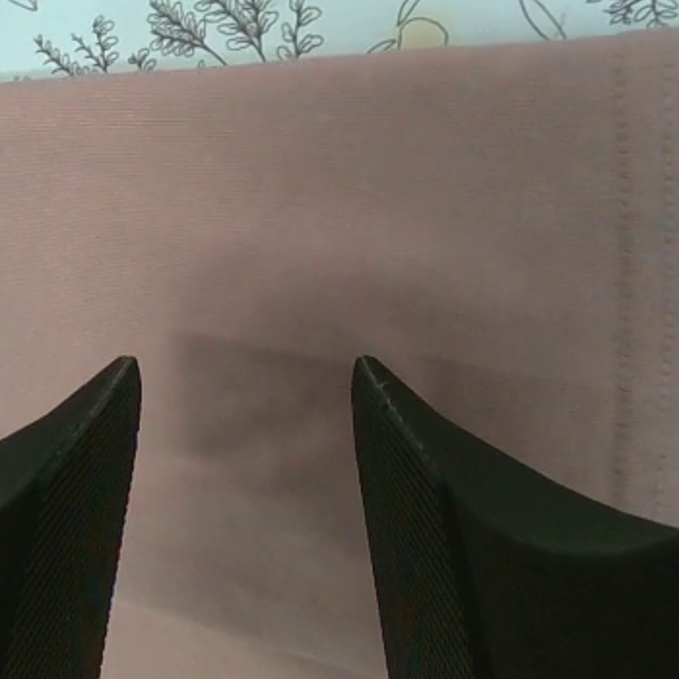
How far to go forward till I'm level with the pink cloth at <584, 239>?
11 mm
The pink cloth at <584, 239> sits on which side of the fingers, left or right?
right
